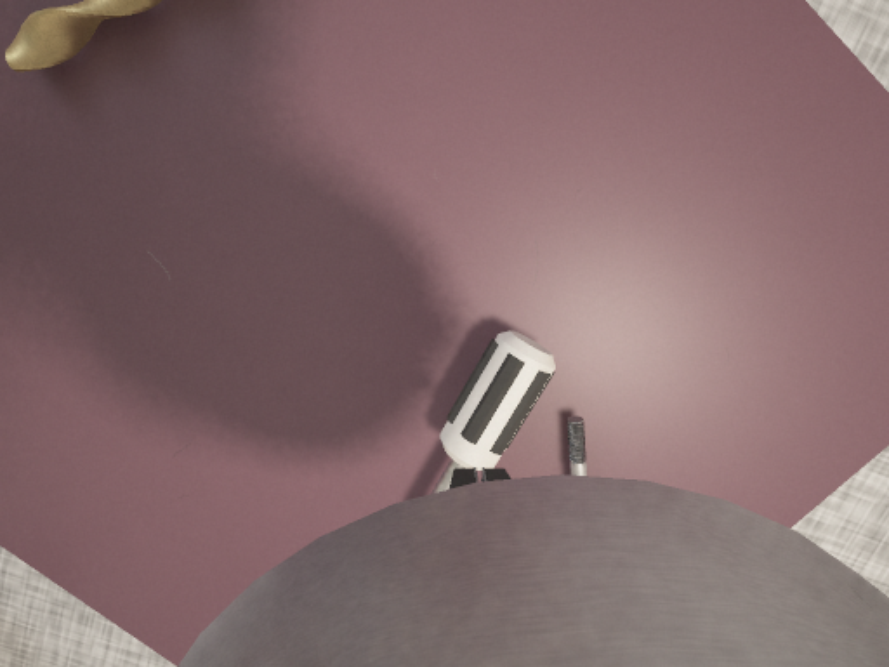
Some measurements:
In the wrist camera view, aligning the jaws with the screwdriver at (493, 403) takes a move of 0.6 cm right and 1.2 cm up.
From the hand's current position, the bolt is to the right.
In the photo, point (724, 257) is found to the right of the gripper.
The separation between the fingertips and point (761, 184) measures 13.0 cm.
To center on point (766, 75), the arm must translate right.
